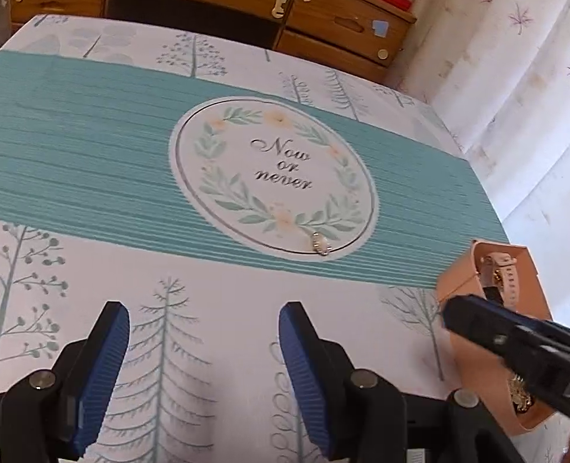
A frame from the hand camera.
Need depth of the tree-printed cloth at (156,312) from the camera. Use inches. 8.1
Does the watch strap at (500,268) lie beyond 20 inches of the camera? no
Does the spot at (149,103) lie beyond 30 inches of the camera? no
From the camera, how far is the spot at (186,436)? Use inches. 6.7
